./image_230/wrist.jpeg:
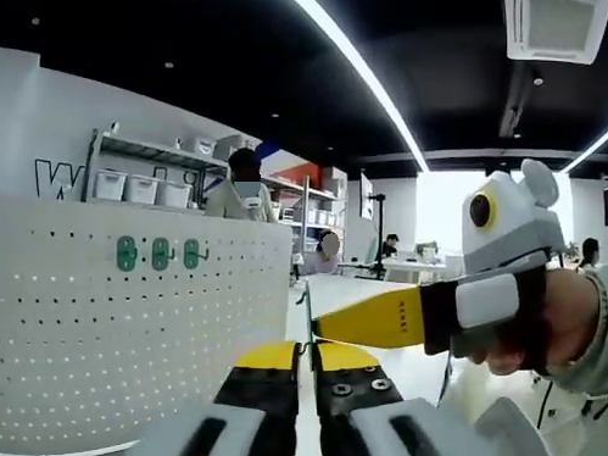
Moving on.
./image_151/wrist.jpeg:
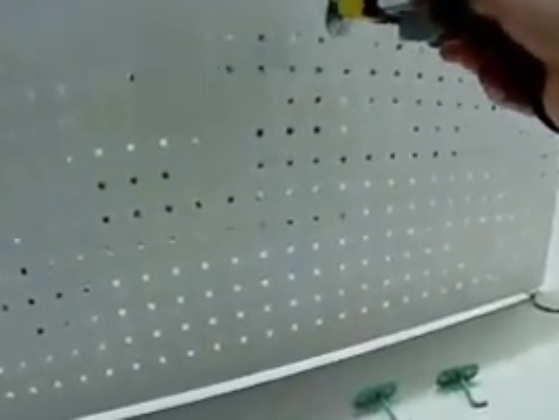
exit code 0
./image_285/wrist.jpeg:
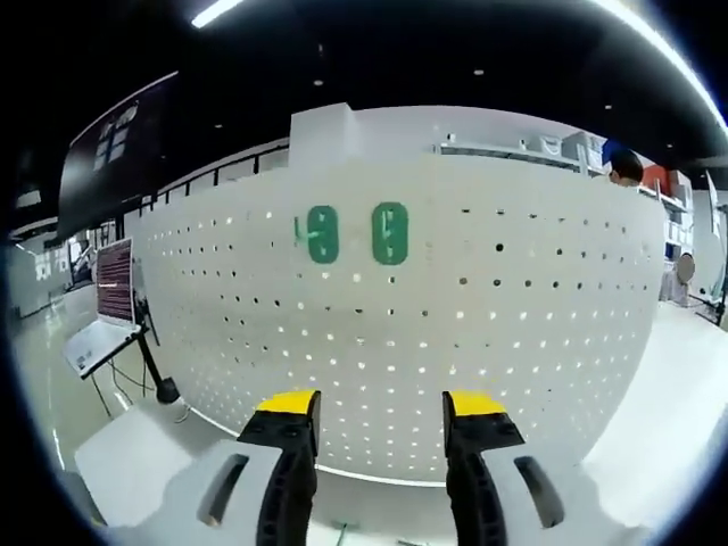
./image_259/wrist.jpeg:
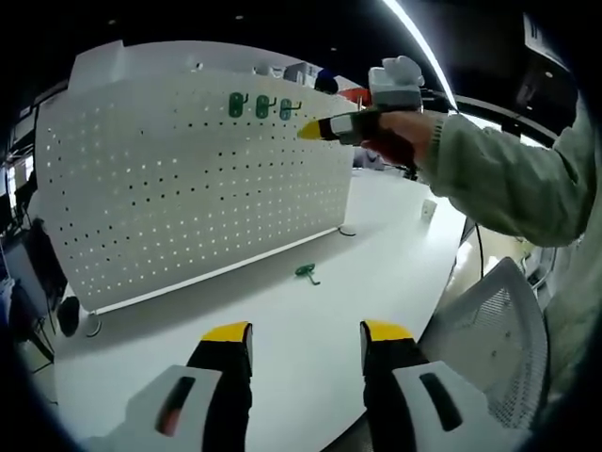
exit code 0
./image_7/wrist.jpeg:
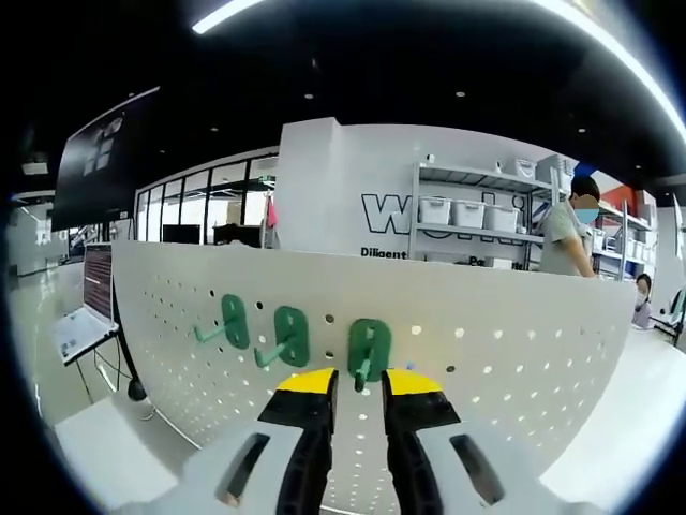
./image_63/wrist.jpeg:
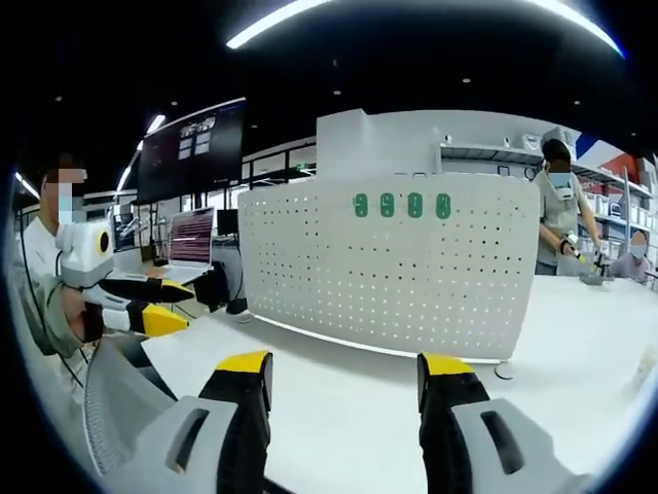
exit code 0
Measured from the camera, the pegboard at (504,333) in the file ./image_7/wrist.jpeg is 0.4 ft away.
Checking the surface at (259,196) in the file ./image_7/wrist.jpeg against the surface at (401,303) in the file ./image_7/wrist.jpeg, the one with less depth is the surface at (401,303) in the file ./image_7/wrist.jpeg.
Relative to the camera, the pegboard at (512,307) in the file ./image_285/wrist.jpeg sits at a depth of 0.5 ft.
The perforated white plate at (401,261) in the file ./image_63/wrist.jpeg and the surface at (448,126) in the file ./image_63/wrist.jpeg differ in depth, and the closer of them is the perforated white plate at (401,261) in the file ./image_63/wrist.jpeg.
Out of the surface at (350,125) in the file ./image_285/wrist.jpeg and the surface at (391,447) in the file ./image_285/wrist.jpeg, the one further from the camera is the surface at (350,125) in the file ./image_285/wrist.jpeg.
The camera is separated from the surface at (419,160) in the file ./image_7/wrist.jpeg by 7.9 ft.
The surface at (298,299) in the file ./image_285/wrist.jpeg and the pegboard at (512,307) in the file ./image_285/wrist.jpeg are 0.6 ft apart.
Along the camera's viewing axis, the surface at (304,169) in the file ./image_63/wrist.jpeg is 12.5 ft out.
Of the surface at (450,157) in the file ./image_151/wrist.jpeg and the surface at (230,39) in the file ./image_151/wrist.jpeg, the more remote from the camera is the surface at (450,157) in the file ./image_151/wrist.jpeg.
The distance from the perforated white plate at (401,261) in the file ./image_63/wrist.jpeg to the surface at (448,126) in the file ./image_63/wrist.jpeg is 9.4 ft.
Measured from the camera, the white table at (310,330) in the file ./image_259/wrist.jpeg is 0.9 ft away.
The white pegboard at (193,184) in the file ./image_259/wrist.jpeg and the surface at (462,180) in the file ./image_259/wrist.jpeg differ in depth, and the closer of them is the surface at (462,180) in the file ./image_259/wrist.jpeg.
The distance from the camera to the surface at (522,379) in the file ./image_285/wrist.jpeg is 0.6 ft.
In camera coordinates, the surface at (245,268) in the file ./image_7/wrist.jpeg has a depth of 0.5 ft.
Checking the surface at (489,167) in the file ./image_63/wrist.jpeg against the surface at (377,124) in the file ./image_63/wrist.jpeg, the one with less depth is the surface at (489,167) in the file ./image_63/wrist.jpeg.
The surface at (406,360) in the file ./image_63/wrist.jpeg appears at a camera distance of 1.3 ft.
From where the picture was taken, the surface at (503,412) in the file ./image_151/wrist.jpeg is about 1.1 ft away.
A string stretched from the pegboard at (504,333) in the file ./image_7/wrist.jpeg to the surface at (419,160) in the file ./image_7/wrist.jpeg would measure 8.8 ft.
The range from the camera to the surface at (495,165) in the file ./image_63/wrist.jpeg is 7.0 ft.
